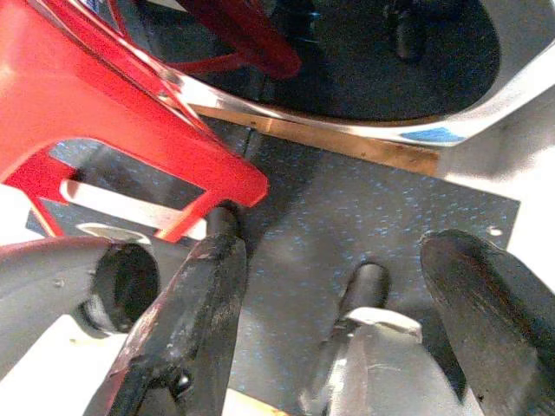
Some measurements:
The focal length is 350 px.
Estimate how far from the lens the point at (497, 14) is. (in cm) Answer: Looks like 19.9 cm.
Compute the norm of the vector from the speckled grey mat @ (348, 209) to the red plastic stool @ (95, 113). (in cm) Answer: 43.8 cm or so.
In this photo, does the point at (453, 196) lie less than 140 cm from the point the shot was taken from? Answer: Yes.
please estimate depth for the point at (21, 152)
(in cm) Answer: That's 27.5 cm.
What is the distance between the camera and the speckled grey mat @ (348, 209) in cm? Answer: Close to 62.5 cm.
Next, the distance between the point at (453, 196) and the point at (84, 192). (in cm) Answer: ~71.0 cm
